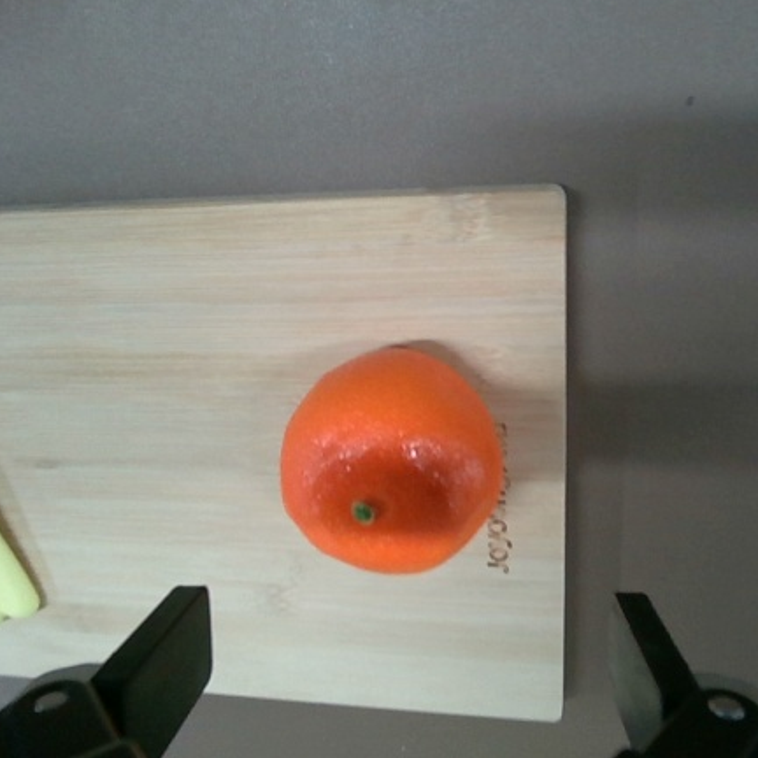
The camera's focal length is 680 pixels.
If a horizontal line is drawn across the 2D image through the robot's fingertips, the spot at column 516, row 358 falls above it.
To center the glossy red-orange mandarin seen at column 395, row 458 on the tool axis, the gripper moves 0.008 m left and 0.032 m up.
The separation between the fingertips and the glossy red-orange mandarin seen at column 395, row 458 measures 0.055 m.
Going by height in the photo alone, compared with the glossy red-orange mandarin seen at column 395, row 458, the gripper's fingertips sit lower.
